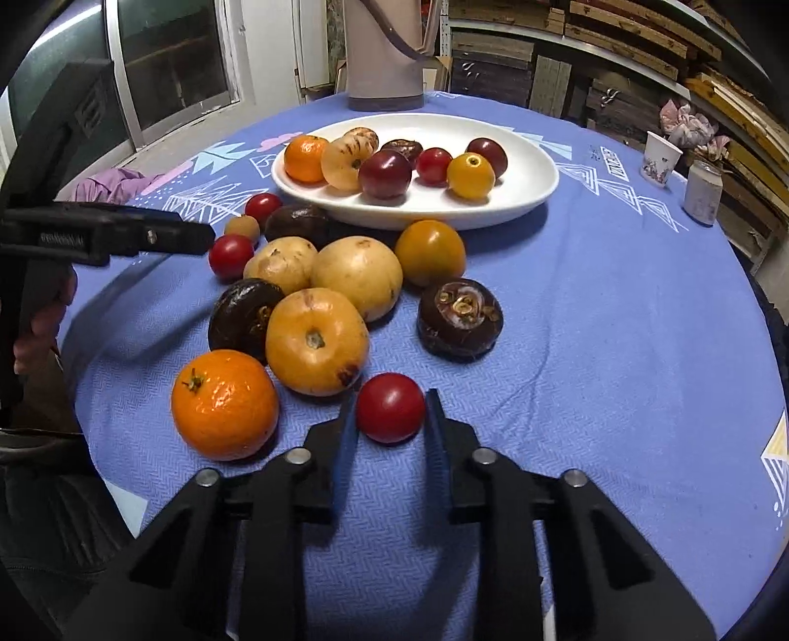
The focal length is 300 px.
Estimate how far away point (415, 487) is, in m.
0.10
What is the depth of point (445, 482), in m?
0.07
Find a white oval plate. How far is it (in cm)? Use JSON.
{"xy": [530, 179], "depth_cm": 23.2}
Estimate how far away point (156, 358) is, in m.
0.14
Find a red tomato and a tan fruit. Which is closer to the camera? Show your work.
Red tomato: at (390, 404), depth ≈ 10.7 cm
Tan fruit: at (360, 267), depth ≈ 13.4 cm
Compare the depths: 10.7 < 13.4
Closer to the camera: red tomato
